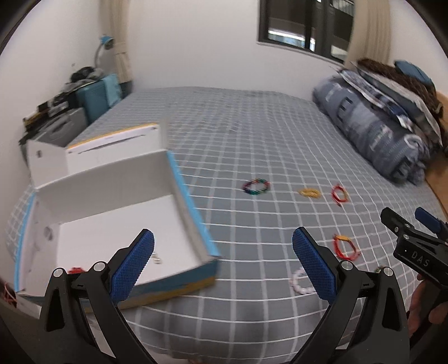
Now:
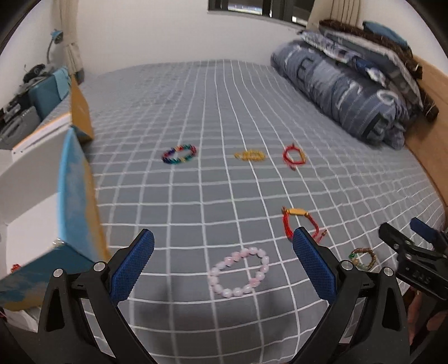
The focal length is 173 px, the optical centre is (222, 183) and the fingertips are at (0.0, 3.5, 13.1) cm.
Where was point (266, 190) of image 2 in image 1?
[323, 221]
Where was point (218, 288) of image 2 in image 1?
[297, 287]
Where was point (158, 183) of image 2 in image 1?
[246, 210]
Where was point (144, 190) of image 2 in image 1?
[236, 214]
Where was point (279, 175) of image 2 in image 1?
[330, 210]
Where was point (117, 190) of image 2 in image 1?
[209, 212]
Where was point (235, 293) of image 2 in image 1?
[308, 291]
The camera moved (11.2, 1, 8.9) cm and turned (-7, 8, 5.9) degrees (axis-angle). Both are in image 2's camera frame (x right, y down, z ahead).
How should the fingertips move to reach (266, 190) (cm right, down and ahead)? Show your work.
Match in image 1: (323, 221)
Lens distortion: too large to triangulate
Depth by eye ≈ 29.3 cm
Right of the camera ≈ 7.7 cm
Down from the camera ≈ 1.2 cm
Offset = (right, down, depth) − fingertips = (7.7, 1.2, 29.3) − (0.0, 3.5, 13.1) = (7.7, -2.3, 16.2) cm
Between the fingers? no
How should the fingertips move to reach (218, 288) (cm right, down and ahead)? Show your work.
Match in image 1: (297, 287)
Lens distortion: too large to triangulate
Depth by eye ≈ 17.4 cm
Right of the camera ≈ -0.5 cm
Down from the camera ≈ 12.1 cm
Offset = (right, down, depth) − fingertips = (-0.5, 12.1, 17.4) − (0.0, 3.5, 13.1) = (-0.5, 8.6, 4.3) cm
Between the fingers? no
